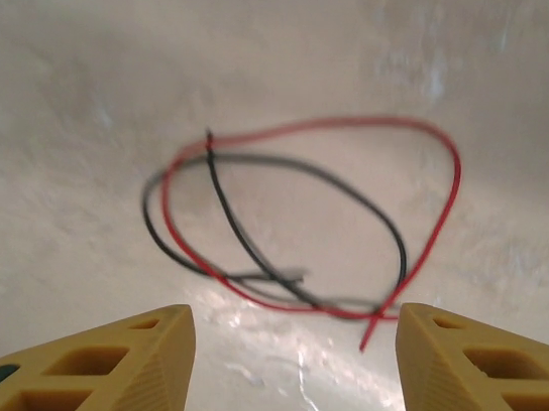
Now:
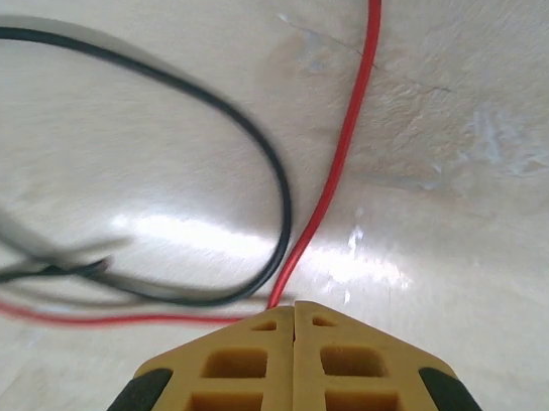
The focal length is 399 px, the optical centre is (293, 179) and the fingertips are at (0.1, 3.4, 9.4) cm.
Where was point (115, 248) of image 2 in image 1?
[304, 274]
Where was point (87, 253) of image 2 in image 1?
[289, 274]
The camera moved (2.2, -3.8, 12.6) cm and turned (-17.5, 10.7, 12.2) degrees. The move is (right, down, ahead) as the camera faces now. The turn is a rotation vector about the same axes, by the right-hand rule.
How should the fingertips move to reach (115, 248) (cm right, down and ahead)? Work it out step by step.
In image 1: (304, 274)
Lens distortion: small
With the camera's turn undone = (304, 274) rotated by (17.5, -10.7, -12.2) degrees = (236, 155)
Shift in x = 236 - 115 = 121 px
Pixels from centre = 236 - 293 = -57 px
Depth = (focal length * move right - pixels from centre * move ahead) / shift = (399 * 2.2 - (-57) * 12.6) / 121 = (877.8 - (-718.2)) / 121 = 1596 / 121 = 13.2 cm
Right of the camera = (x - centre x) * depth / focal length = (115 - 293) * 13.2 / 399 = -5.9 cm
Down from the camera = (y - centre y) * depth / focal length = (248 - 179) * 13.2 / 399 = 2.3 cm
From the fingertips = (right, down, depth) - fingertips = (-5.9, 2.3, 13.2) - (0.1, 3.4, 9.4) = (-6.0, -1.1, 3.8) cm
Is that point where the fingertips would close? no
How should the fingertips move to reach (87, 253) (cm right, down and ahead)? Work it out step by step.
In image 1: (289, 274)
Lens distortion: small
With the camera's turn undone = (289, 274) rotated by (17.5, -10.7, -12.2) degrees = (222, 158)
Shift in x = 222 - 87 = 135 px
Pixels from centre = 222 - 293 = -71 px
Depth = (focal length * move right - pixels from centre * move ahead) / shift = (399 * 2.2 - (-71) * 12.6) / 135 = (877.8 - (-894.6)) / 135 = 1772.4 / 135 = 13.1 cm
Right of the camera = (x - centre x) * depth / focal length = (87 - 293) * 13.1 / 399 = -6.8 cm
Down from the camera = (y - centre y) * depth / focal length = (253 - 179) * 13.1 / 399 = 2.4 cm
From the fingertips = (right, down, depth) - fingertips = (-6.8, 2.4, 13.1) - (0.1, 3.4, 9.4) = (-6.9, -1.0, 3.7) cm
Is that point where the fingertips would close? no
